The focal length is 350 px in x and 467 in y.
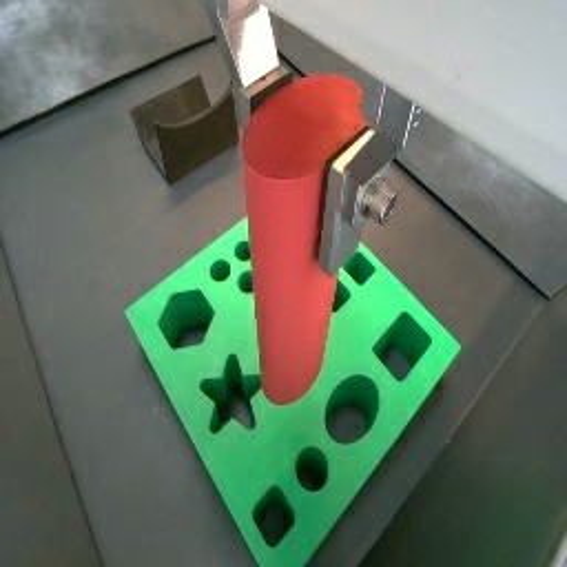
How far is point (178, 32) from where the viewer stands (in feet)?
2.072

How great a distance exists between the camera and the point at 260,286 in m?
0.168

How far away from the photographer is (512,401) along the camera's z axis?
299 millimetres

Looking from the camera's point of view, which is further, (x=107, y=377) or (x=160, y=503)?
(x=107, y=377)

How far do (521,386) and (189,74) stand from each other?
0.597m

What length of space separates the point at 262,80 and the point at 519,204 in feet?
1.375

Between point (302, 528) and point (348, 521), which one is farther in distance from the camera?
point (348, 521)

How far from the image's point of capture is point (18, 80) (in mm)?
527

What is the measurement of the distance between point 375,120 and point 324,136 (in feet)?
0.069

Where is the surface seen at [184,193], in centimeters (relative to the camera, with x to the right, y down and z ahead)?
(-12.7, -9.6, 47.9)

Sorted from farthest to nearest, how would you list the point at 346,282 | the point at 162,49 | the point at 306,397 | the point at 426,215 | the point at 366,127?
the point at 162,49
the point at 426,215
the point at 346,282
the point at 306,397
the point at 366,127

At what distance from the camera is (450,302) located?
406mm

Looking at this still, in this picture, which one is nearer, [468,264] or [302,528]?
[302,528]

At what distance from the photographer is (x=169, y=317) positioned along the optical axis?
349 millimetres

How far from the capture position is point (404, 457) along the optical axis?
0.325m

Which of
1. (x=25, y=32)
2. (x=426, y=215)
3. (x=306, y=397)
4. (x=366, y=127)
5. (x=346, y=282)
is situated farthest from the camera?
(x=25, y=32)

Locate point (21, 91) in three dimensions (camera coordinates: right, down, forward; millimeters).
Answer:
(-394, -224, 529)

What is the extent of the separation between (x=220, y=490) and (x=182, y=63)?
57.3 centimetres

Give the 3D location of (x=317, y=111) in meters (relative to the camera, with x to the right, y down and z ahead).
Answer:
(0.016, -0.052, 0.139)

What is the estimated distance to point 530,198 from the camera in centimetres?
42.0

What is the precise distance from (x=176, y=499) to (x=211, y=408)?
7.5 cm

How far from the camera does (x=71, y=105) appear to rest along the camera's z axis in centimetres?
56.7

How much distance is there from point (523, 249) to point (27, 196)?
0.649m
